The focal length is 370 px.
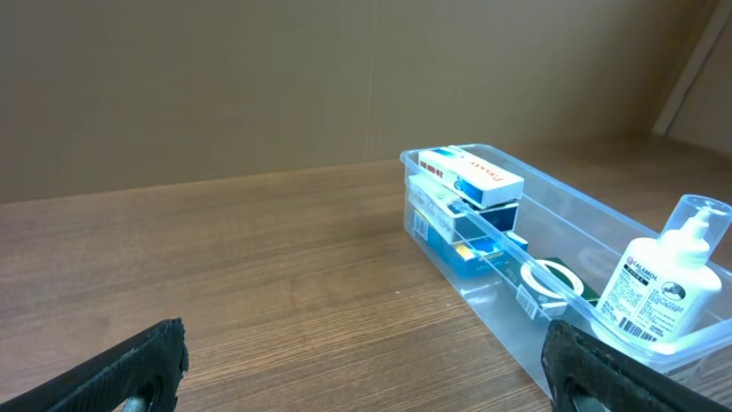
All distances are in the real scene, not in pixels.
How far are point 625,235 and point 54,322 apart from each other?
51.2cm

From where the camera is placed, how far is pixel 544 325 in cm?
26.7

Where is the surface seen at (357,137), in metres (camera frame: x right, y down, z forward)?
(-0.018, -0.119, 0.641)

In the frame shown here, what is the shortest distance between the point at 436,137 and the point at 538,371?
487 millimetres

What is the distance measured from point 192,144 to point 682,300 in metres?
0.59

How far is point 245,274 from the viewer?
39.2 cm

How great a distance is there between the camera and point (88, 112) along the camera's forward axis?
0.48 metres

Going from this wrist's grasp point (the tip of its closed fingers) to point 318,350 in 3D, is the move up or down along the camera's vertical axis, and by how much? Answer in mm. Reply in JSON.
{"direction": "down", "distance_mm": 86}

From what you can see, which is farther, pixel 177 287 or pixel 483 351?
pixel 177 287

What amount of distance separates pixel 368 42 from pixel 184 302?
0.44m

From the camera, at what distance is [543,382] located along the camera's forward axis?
0.28 meters

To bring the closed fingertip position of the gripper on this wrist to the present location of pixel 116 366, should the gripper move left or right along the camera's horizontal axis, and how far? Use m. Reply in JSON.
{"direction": "left", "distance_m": 0.047}

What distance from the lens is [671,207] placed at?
0.56m

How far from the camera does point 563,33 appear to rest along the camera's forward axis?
26.99 inches

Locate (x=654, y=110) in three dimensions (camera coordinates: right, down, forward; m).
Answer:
(0.693, -0.234, 0.886)

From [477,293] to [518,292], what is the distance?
0.230 feet

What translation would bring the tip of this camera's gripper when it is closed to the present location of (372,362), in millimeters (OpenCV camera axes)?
(5, 92, 206)

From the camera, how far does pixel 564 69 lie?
0.73 meters

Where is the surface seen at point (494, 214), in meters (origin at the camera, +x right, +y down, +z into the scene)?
(0.128, 0.007, 0.375)

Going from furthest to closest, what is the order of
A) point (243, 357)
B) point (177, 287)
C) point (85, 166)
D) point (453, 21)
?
point (453, 21) > point (85, 166) > point (177, 287) > point (243, 357)

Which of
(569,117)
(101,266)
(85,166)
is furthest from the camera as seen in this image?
(569,117)

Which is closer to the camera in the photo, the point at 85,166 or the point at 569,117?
the point at 85,166

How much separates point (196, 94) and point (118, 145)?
13.1 centimetres

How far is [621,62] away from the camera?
771 millimetres

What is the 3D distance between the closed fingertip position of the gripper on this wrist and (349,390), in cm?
21.0

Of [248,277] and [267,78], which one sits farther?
[267,78]

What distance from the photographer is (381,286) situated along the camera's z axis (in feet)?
1.26
